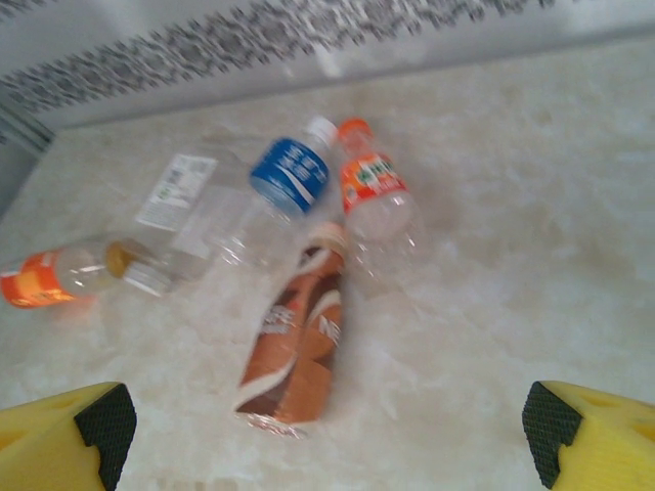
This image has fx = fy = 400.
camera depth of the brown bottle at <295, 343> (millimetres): 266
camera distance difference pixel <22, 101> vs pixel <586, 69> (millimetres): 291
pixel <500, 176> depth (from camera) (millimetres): 334
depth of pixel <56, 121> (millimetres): 670
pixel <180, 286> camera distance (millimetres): 406
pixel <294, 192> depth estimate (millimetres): 350
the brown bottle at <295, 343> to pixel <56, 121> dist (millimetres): 655
